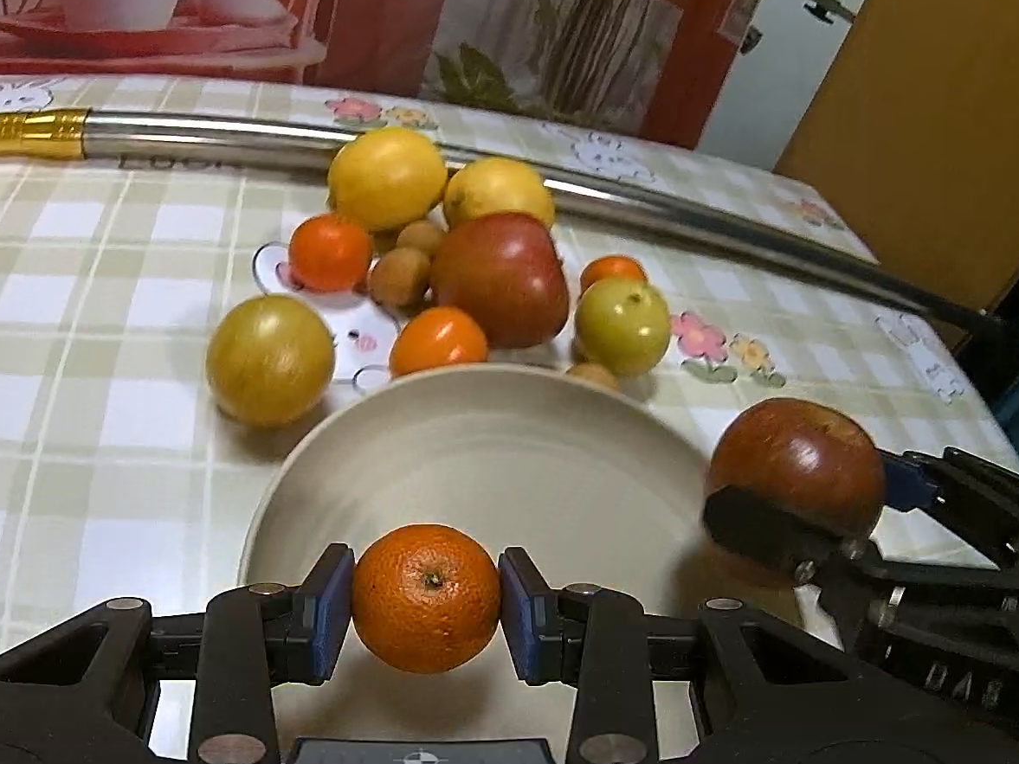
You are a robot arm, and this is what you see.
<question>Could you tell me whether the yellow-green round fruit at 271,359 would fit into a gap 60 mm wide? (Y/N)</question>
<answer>Y</answer>
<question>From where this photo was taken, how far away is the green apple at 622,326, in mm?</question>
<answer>277 mm</answer>
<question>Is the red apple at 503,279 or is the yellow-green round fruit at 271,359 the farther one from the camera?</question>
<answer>the red apple</answer>
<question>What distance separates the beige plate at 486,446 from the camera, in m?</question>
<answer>0.247 m</answer>
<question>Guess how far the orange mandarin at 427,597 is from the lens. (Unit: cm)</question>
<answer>13.5 cm</answer>
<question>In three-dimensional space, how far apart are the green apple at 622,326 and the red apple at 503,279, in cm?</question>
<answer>6.1 cm</answer>
